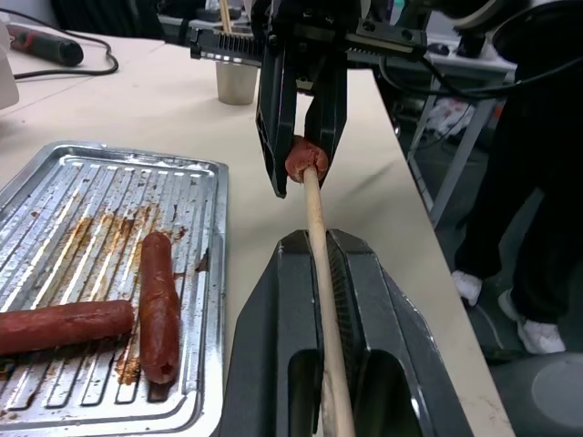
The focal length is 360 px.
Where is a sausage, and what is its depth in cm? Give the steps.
Pixel: (305, 157)
Edges: (287, 155), (327, 171)
Size in the image = sqrt((327 - 287)**2 + (171 - 155)**2) = 43 px
Real size ~ 1.7 cm
Depth = focal length * real size / size in the image = 360 * 1.7 / 43 = 14.2 cm
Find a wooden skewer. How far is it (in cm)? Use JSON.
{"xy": [318, 228], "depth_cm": 9.9}
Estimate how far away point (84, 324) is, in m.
0.15
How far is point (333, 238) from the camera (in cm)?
8.7
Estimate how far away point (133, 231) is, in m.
0.22
